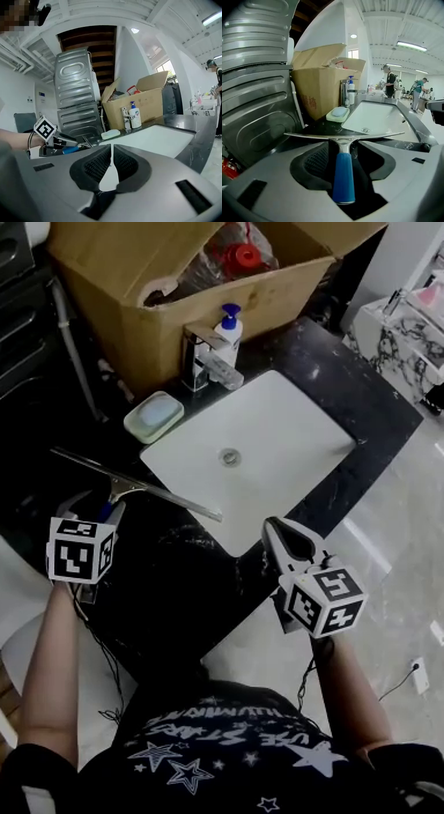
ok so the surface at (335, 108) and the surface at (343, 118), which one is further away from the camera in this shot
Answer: the surface at (335, 108)
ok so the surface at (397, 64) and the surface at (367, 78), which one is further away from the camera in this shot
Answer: the surface at (397, 64)
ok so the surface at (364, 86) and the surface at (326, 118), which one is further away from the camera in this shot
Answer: the surface at (364, 86)
